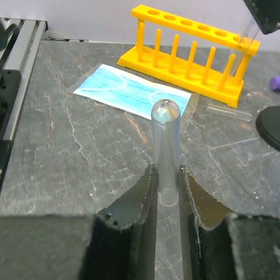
> Give an estimate of the overall length of the yellow rack at pixel (x=177, y=76). I need it in inches. A rough figure will do.
Approx. 8 in.
> Judging by the image, how wide do you think the yellow rack at pixel (x=177, y=76) is? I need it in inches. A rough figure will do.
Approx. 4 in.
> camera to the thin rod at pixel (x=229, y=113) distance pls
I need it in inches. A rough figure will do.
Approx. 17 in.
> camera to the mask at pixel (x=118, y=87) distance pls
I need it in inches. A rough figure will do.
Approx. 17 in.
